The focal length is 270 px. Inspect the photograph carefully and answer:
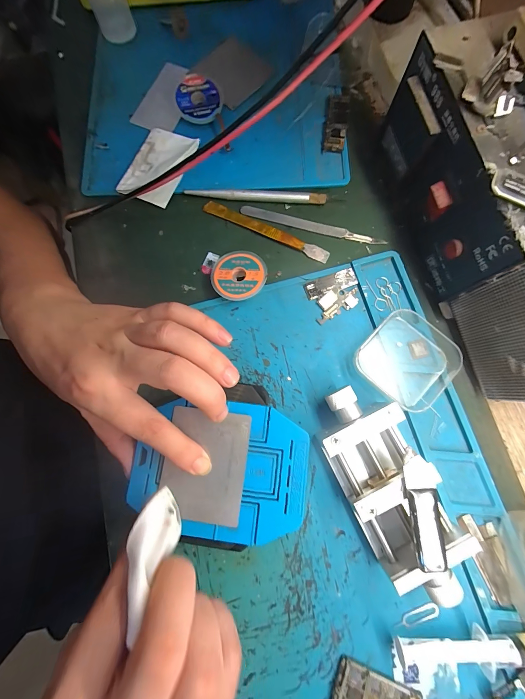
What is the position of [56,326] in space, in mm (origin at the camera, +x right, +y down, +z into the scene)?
(-138, -16, 182)

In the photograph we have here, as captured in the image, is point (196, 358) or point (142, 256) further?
point (142, 256)

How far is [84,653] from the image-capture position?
0.124 m

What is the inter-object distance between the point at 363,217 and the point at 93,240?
24.3 cm

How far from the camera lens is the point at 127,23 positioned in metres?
0.267

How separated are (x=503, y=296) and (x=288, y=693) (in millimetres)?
288

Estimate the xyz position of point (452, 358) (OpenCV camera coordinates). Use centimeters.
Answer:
(14.1, 0.6, 20.4)

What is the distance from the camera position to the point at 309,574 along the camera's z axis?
196 mm

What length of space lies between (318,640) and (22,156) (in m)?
1.542

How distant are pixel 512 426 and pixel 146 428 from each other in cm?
26.7

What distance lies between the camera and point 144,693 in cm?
10.7

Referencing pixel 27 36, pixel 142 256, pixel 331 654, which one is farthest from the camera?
pixel 27 36

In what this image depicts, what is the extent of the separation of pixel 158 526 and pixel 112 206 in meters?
0.251

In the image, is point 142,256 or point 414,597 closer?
point 414,597

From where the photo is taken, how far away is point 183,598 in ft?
0.422

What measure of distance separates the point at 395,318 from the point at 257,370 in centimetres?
11.7

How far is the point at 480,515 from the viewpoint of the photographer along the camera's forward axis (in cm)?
19.8

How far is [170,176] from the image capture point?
0.692 feet

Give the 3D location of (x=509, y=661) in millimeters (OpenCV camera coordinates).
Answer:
(148, 187, 172)

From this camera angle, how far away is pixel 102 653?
0.125 m

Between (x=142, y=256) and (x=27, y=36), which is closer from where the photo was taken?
(x=142, y=256)

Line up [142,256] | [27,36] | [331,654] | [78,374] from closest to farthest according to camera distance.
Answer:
[78,374], [331,654], [142,256], [27,36]

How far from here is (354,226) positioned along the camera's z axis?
24.1 centimetres
